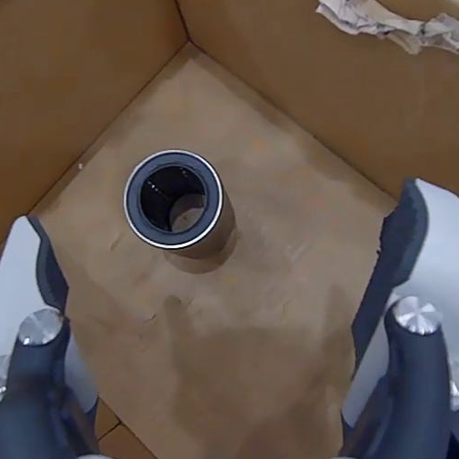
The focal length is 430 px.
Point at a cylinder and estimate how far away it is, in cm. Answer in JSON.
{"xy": [176, 205], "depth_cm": 27.0}
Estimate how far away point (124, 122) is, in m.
0.306
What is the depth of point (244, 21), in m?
0.227
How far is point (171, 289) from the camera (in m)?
0.280
